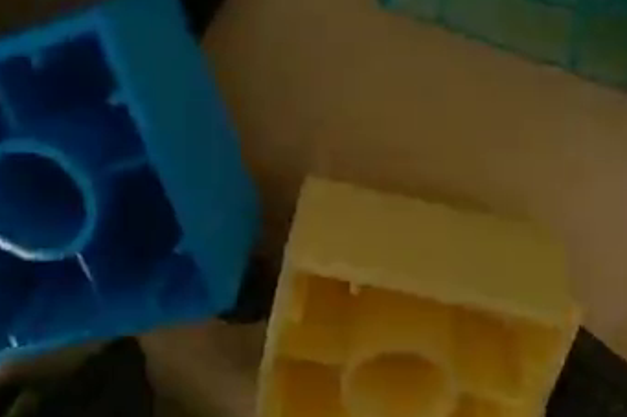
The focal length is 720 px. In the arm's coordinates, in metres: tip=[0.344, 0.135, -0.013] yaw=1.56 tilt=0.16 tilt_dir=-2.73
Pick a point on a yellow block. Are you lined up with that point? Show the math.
Yellow block: pixel (376, 397)
Going straight down, the gripper lands at: (348, 368)
Offset right in the image ≈ 0.004 m
Offset up in the image ≈ 0.007 m (measured in the arm's xy plane; from this camera angle, the point appears below the landing spot)
Image right, in the arm's axes = (cos(yaw), sin(yaw)) = (cos(1.56), sin(1.56)) = (0.011, 1.000)
Image up, in the arm's axes = (-sin(yaw), cos(yaw)) = (-1.000, 0.011)
Move = offset right × image right + offset up × image up = 0.004 × (0.011, 1.000) + 0.007 × (-1.000, 0.011) = (-0.007, 0.004) m
Target = tip + move = (0.344, 0.135) + (-0.007, 0.004) = (0.337, 0.139) m
Length of the move = √((-0.007)² + 0.004²) = 0.008 m
Lined up (within 0.02 m)? 0.008 < 0.02, so yes
